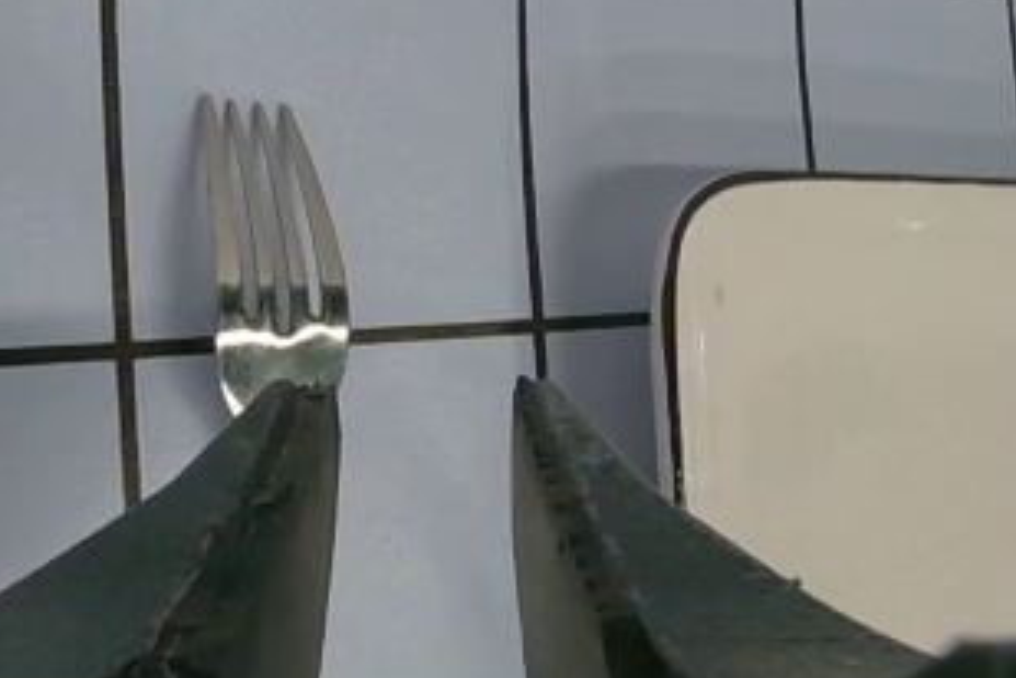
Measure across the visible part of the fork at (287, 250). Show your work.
Actual size: about 2.1 cm
Edge pixels: (215, 255), (337, 247)
Apparent size = sqrt((337 - 215)^2 + (255 - 247)^2) = 122 px
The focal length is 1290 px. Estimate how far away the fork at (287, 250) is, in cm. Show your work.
Distance from the camera = focal length * actual size / apparent size = 1290 * 2.1 / 122 = 22.2 cm
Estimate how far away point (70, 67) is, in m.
0.20
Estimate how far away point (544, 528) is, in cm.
10.7
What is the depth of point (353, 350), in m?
0.22
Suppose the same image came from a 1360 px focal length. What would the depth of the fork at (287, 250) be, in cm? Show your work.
Distance from the camera = focal length * actual size / apparent size = 1360 * 2.1 / 122 = 23.4 cm
